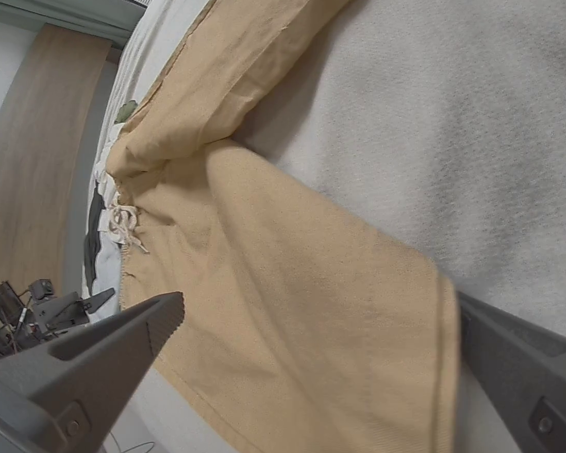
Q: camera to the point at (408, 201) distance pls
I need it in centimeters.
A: Measured from the camera, the point at (408, 201) is 9.3 cm away.
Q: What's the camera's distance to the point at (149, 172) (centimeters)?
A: In this image, the depth of the point at (149, 172) is roughly 29.1 cm.
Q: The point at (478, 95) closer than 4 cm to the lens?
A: no
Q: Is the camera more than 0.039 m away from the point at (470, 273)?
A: yes
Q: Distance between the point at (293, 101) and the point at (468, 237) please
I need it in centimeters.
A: Measured in 3D, the distance from the point at (293, 101) to the point at (468, 237) is 11.2 cm.
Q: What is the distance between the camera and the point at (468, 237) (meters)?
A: The point at (468, 237) sits 0.077 m from the camera.
